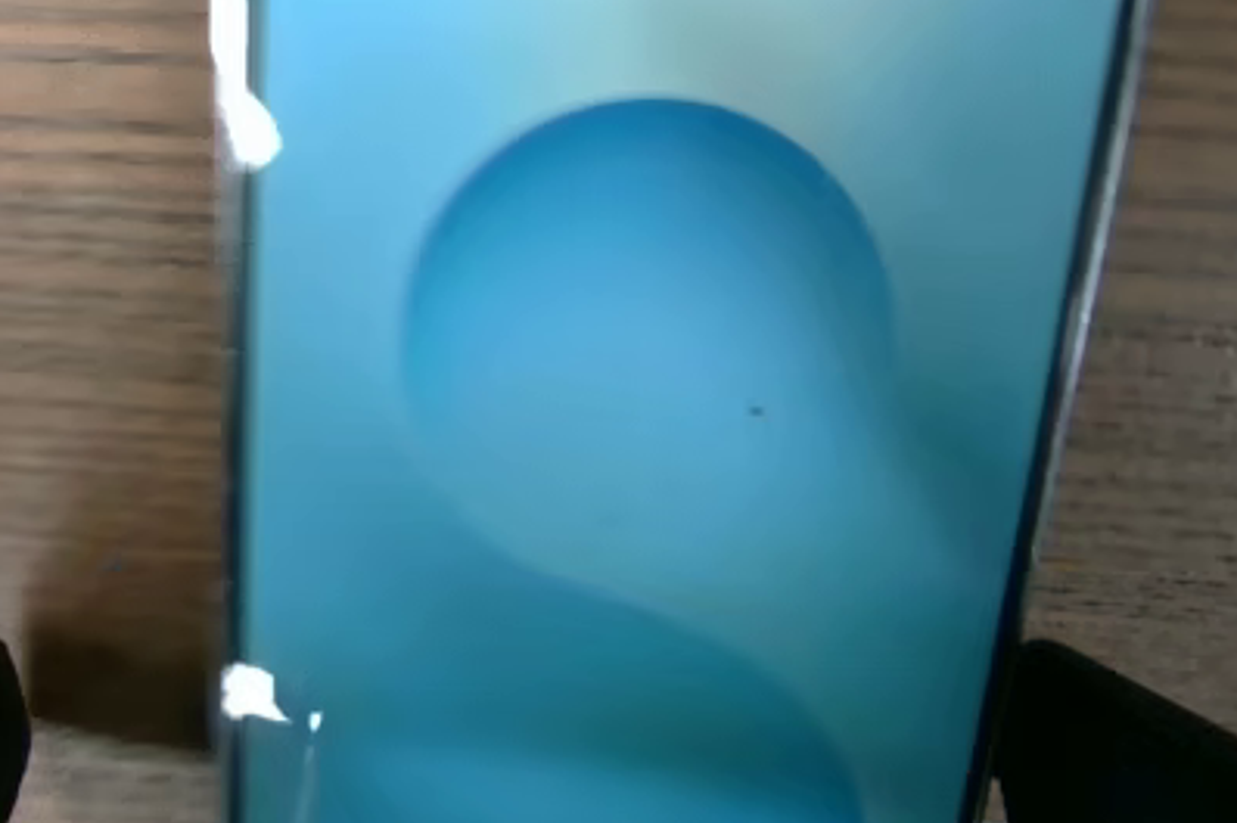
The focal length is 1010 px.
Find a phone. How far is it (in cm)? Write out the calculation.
Position in the image: (694, 29)
Endpoints: (239, 323), (1075, 350)
Apparent size = sqrt((1075 - 239)^2 + (350 - 323)^2) = 836 px
Real size ≈ 7.3 cm
Distance from the camera = focal length * real size / apparent size = 1010 * 7.3 / 836 = 8.8 cm
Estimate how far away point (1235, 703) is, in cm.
10.2
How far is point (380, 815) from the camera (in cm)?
9.6
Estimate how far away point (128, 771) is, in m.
0.11
